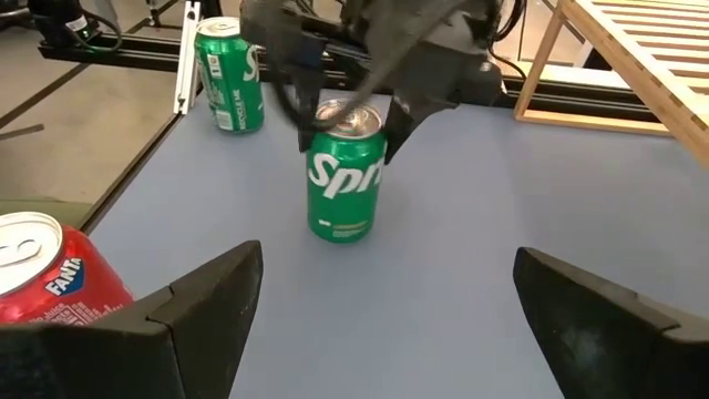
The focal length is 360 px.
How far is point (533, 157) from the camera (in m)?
0.46
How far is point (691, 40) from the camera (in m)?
0.32
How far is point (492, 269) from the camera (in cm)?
33.7
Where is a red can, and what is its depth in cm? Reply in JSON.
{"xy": [62, 287], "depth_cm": 17.7}
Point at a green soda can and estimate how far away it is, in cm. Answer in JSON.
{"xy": [346, 153], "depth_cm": 27.4}
